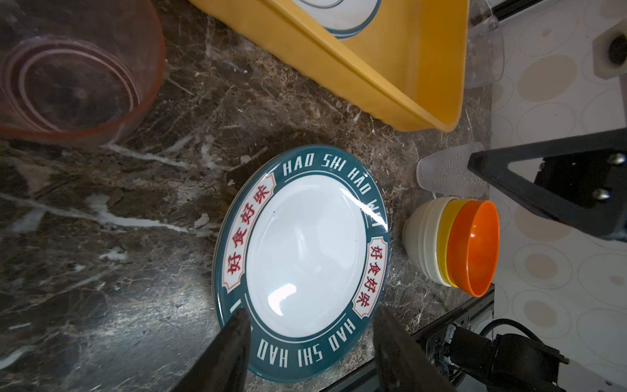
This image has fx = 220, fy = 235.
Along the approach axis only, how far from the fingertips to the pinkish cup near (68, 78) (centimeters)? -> Around 8.3 cm to go.
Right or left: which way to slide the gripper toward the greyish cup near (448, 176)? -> Right, no doubt.
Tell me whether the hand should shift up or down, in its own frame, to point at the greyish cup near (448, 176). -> In the gripper frame, the vertical direction toward the greyish cup near (448, 176) is down.
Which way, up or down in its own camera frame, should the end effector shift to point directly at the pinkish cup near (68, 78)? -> Head up to aim at the pinkish cup near (68, 78).
